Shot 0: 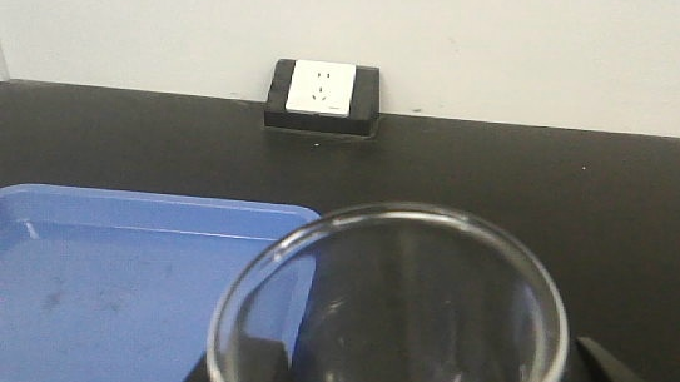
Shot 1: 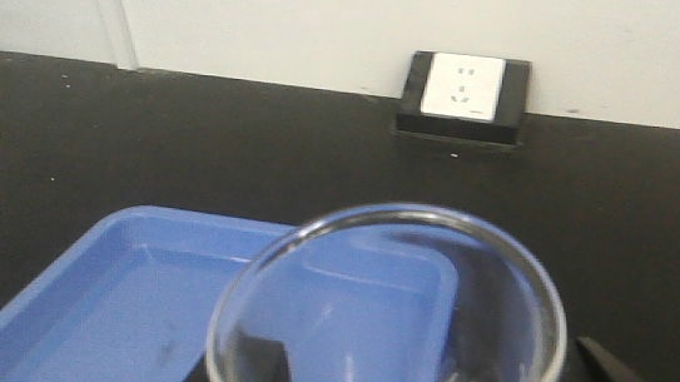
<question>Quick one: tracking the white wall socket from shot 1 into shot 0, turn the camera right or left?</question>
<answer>Left.</answer>
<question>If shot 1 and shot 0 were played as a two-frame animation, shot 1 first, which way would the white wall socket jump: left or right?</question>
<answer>Left.</answer>
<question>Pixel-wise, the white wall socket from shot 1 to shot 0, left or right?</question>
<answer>Left.</answer>
